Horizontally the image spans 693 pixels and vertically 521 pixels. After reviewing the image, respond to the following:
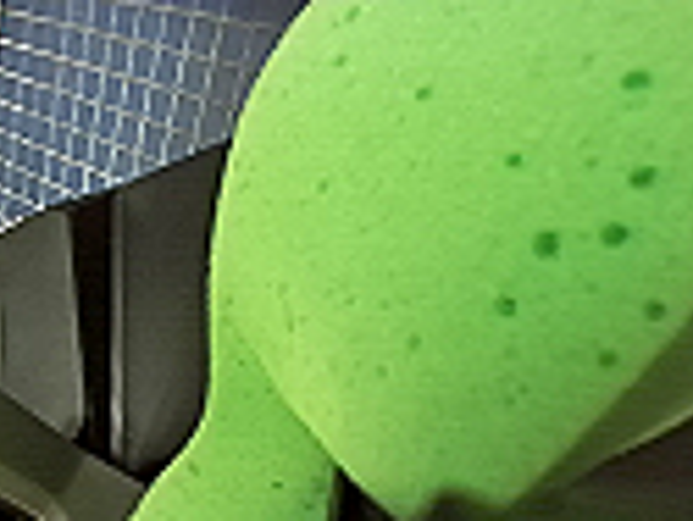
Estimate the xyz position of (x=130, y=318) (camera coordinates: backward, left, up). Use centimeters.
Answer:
(-40.8, 19.0, -5.1)

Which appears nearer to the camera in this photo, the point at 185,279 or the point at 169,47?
the point at 185,279

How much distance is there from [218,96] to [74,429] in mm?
441

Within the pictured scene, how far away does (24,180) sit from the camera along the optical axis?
0.81m

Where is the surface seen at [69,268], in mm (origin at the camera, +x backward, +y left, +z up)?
(-395, 239, -7)

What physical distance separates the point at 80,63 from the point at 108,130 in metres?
0.12

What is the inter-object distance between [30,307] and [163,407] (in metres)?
0.17

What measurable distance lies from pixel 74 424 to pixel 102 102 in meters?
0.53

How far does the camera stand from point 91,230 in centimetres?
41.3

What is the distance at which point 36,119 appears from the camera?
0.78 m

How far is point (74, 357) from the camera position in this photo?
1.274 ft

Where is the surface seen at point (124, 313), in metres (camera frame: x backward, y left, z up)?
(-0.412, 0.197, -0.047)

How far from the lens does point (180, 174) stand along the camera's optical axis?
0.40m

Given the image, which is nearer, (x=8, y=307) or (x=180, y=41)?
(x=8, y=307)

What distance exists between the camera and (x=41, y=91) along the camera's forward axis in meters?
0.77

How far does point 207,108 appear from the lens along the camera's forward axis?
2.098ft

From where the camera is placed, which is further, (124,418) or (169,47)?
(169,47)

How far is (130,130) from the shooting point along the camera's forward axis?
0.70 m

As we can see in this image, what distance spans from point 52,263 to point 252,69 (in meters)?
0.35

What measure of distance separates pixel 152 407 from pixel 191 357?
5.9cm

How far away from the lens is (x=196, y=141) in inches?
25.61
